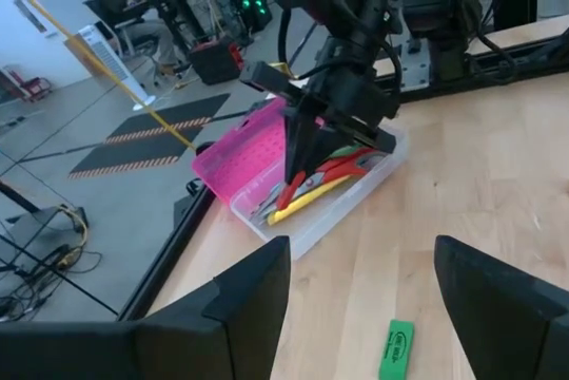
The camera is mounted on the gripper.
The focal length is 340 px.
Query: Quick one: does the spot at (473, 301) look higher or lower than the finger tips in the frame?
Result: lower
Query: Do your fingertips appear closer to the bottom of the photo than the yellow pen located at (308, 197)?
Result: yes
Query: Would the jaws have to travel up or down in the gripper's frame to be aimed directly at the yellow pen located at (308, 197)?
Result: down
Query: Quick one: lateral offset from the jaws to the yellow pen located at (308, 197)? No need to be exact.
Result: 0.04 metres to the left
